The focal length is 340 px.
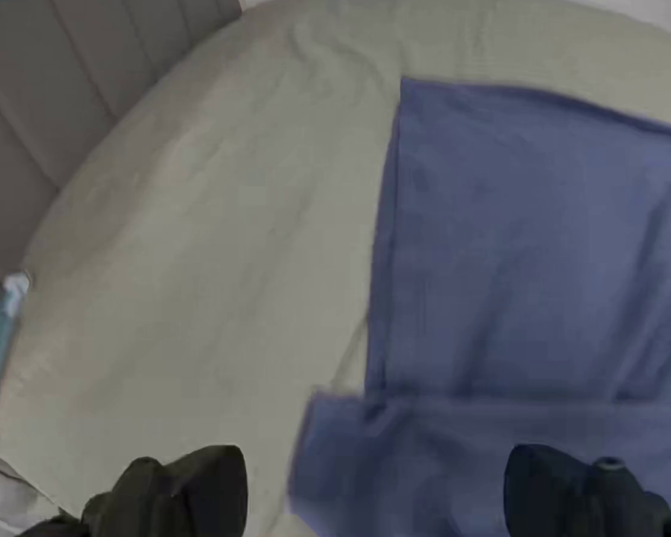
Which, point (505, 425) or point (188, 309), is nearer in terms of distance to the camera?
point (505, 425)

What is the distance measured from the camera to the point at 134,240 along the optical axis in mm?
296

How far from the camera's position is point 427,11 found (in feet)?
1.76

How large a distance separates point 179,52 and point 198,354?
69.5 centimetres

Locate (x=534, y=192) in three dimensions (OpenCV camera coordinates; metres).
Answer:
(0.151, -0.062, 0.231)

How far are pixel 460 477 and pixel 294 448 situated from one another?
88 millimetres

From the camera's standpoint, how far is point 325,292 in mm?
218

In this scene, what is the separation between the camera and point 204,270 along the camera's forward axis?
0.827 feet

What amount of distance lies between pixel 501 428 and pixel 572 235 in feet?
0.48

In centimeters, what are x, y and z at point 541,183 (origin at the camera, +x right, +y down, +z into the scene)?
(16.1, -7.1, 23.5)

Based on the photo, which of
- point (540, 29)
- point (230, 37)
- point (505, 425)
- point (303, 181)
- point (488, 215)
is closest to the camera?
point (505, 425)

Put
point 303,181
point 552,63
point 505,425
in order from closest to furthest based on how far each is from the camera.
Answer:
point 505,425, point 303,181, point 552,63

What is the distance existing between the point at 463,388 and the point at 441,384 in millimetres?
12

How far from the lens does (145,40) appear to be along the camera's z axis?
50.8 cm

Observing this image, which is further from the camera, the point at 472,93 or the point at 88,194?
the point at 88,194

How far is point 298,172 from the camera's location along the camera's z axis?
29.2cm

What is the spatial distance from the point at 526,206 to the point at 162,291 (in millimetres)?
285

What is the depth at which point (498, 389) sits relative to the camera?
0.522 ft

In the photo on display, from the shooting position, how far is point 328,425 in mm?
169

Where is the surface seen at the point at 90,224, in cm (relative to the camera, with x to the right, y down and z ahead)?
(-28.7, -5.7, 33.9)

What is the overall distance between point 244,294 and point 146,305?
89 millimetres

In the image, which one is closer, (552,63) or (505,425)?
(505,425)

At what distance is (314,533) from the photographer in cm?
14.0
